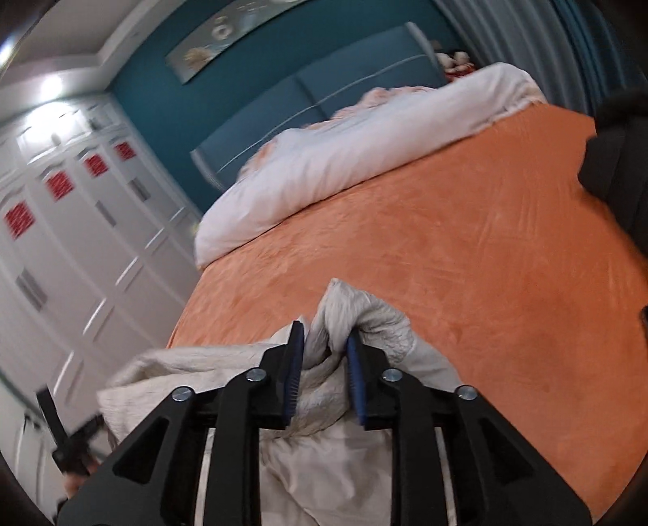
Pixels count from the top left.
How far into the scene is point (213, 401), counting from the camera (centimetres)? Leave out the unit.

7.1

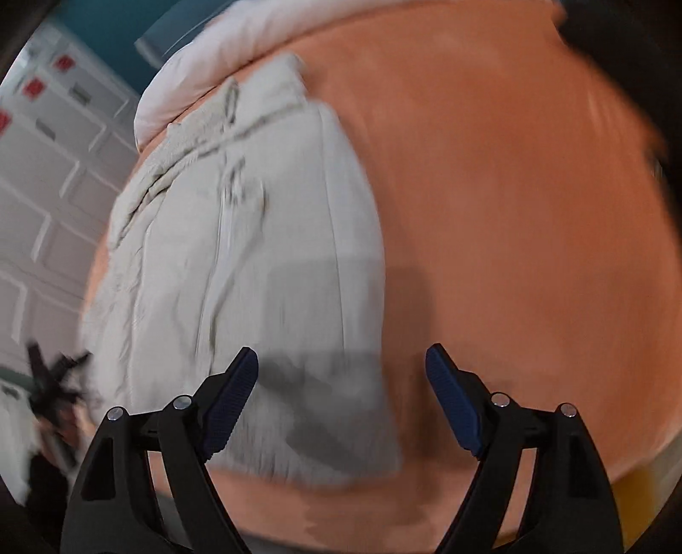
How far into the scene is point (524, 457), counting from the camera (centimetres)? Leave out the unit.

9.0

